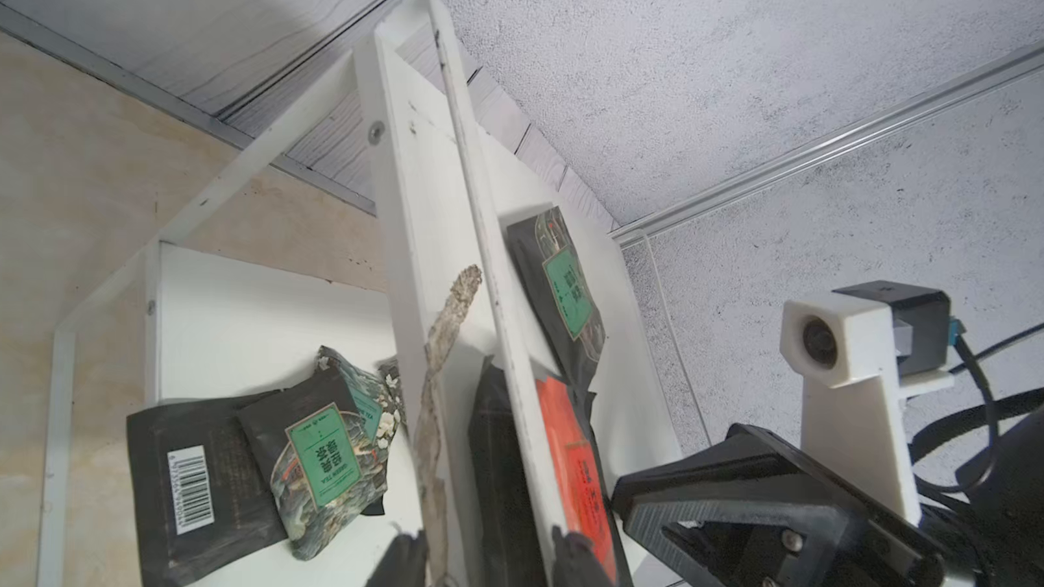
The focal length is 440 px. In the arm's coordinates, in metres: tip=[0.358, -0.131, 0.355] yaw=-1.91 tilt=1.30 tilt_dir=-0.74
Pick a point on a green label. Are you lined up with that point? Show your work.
Green label: at (318, 435)
Spot straight below the gripper: (475, 545)
Offset right in the image ≈ 0.068 m (measured parallel to the ground, though from here the point appears left of the landing spot)
Offset up in the image ≈ 0.076 m
Image right, in the arm's axes = (cos(yaw), sin(yaw)) = (cos(-1.91), sin(-1.91)) = (-0.333, -0.943)
Image up, in the arm's axes = (-sin(yaw), cos(yaw)) = (0.943, -0.333)
Move = offset right * image right + offset up * image up = 0.068 * (-0.333, -0.943) + 0.076 * (0.943, -0.333) = (0.049, -0.089) m
New position = tip + move = (0.358, -0.131) + (0.049, -0.089) = (0.407, -0.220) m
Length of the move = sqrt(0.049^2 + (-0.089)^2) = 0.102 m
Lined up (within 0.02 m)? 0.102 >= 0.02, so no
